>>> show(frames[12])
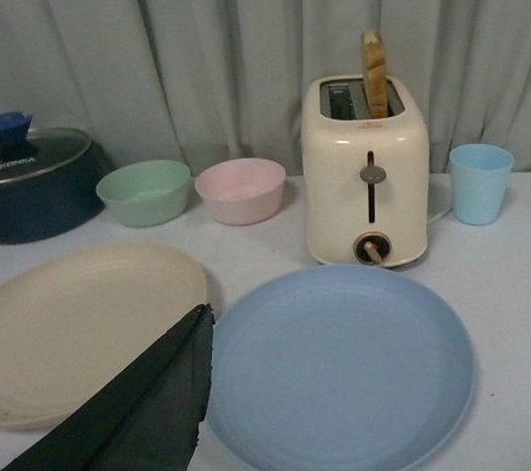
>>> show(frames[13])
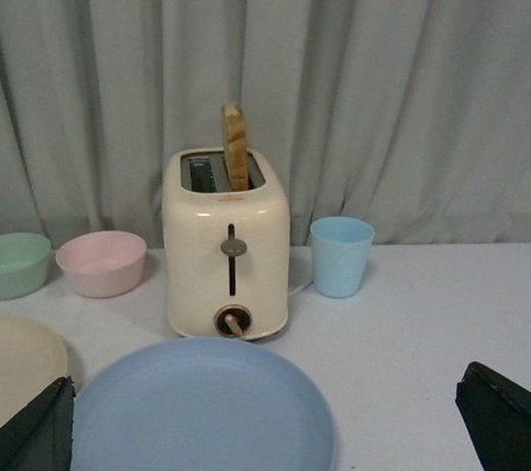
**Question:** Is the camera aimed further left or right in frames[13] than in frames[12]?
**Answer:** Right.

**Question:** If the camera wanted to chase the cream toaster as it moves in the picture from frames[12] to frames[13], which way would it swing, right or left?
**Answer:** Left.

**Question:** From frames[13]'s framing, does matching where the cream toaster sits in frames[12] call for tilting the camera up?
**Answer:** No.

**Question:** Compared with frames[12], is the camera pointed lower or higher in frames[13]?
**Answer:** Higher.

